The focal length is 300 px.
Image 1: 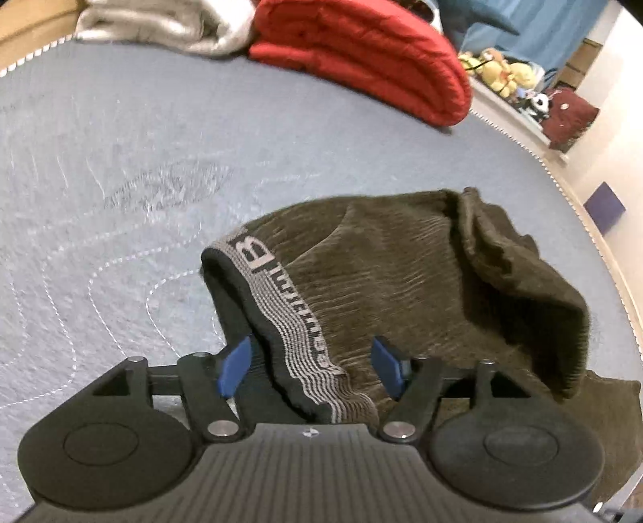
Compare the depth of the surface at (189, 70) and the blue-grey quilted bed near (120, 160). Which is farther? The surface at (189, 70).
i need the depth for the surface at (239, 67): 0.53 m.
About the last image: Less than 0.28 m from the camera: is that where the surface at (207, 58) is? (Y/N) N.
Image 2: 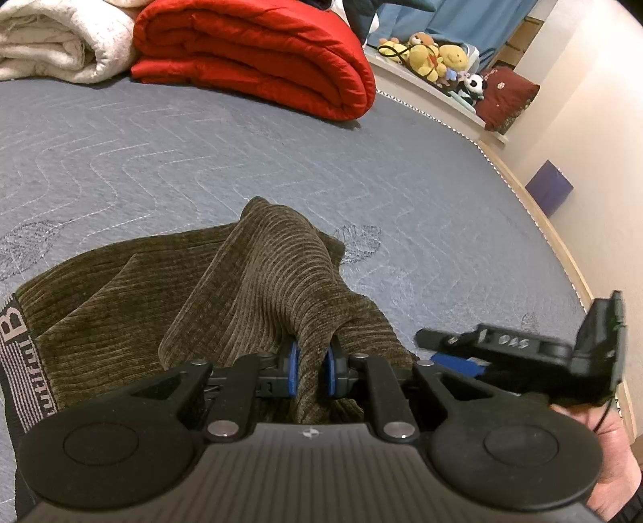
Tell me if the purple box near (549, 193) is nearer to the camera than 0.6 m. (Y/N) N.
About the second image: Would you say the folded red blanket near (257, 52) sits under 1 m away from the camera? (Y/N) Y.
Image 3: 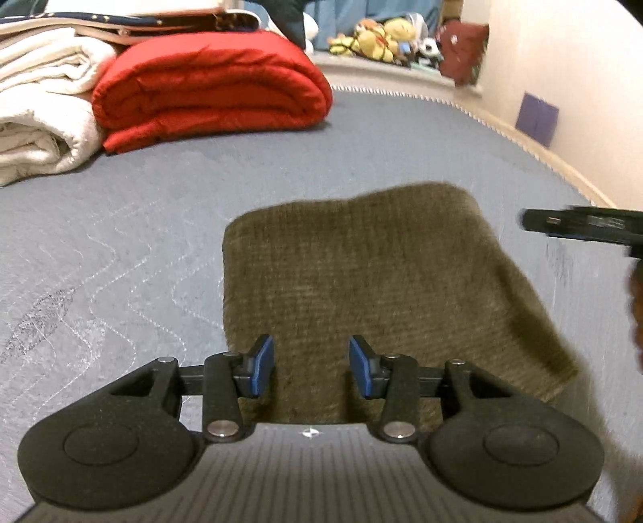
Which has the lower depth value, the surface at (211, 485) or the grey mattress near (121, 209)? The surface at (211, 485).
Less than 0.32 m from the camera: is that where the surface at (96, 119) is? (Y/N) N.
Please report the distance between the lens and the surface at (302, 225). 0.26 m.
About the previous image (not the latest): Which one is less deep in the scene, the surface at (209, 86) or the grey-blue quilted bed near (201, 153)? The grey-blue quilted bed near (201, 153).
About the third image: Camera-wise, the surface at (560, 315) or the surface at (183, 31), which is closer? The surface at (560, 315).
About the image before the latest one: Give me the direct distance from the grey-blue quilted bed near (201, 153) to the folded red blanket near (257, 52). 0.30 m.
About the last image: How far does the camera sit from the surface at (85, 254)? 0.34 m.
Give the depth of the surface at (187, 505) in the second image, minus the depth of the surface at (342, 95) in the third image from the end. -0.56 m.
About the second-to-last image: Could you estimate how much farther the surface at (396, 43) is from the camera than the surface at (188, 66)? 0.75 m.
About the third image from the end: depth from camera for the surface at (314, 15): 0.49 m.
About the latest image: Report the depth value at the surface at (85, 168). 0.53 m.
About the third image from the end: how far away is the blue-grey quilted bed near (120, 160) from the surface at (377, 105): 0.59 m.
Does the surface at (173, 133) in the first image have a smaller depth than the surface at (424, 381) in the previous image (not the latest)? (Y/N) N.
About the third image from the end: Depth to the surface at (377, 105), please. 0.63 m.
